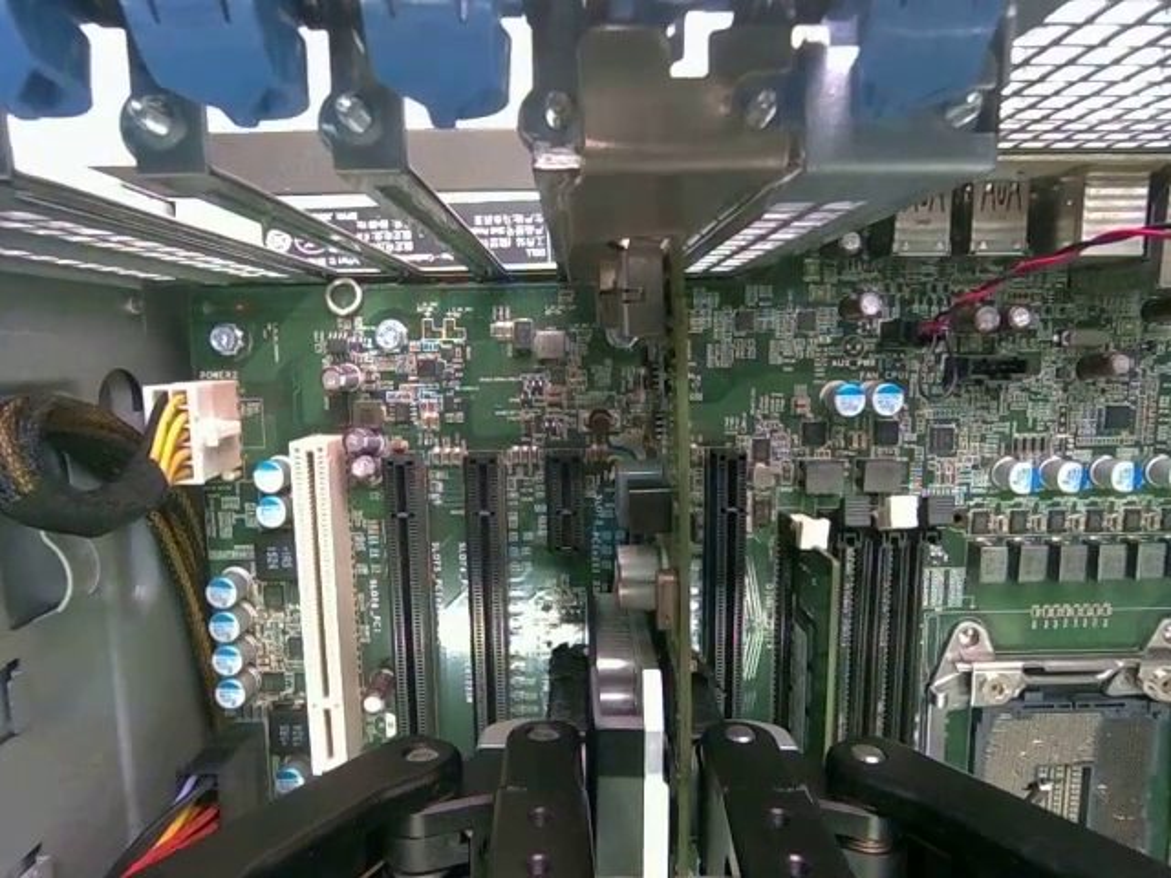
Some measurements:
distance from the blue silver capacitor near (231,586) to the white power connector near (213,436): 4.1 centimeters
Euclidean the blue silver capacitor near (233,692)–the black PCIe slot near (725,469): 13.9 centimeters
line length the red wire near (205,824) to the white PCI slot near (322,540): 7.3 centimeters
